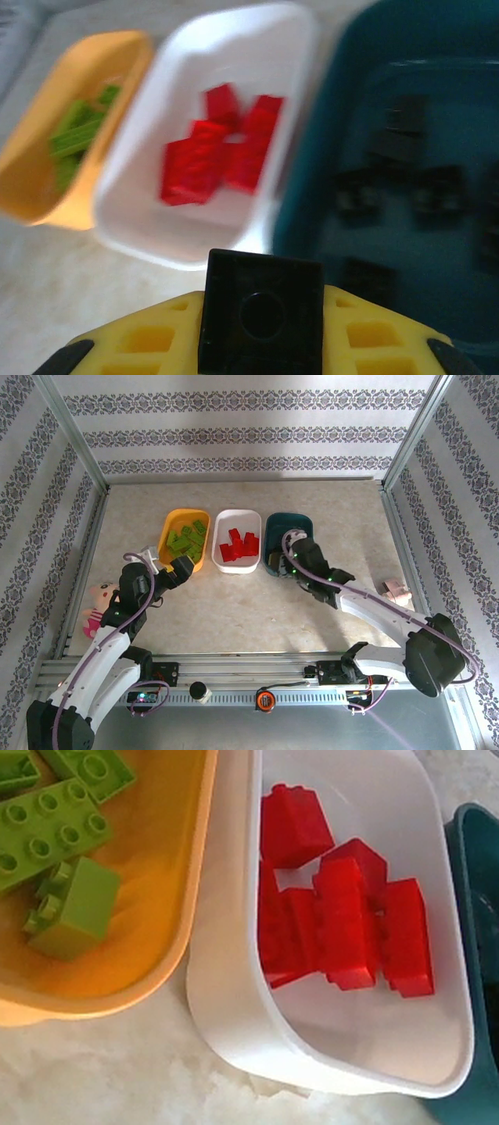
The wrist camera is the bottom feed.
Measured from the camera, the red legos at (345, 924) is 31.7cm away.
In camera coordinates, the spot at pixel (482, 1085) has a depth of 34.1cm.
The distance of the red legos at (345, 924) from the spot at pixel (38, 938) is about 15.1cm.
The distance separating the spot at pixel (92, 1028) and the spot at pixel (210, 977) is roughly 5.4cm.
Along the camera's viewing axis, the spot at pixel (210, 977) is 27.3cm out.
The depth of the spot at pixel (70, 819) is 26.3cm.
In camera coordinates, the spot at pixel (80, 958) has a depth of 25.5cm.
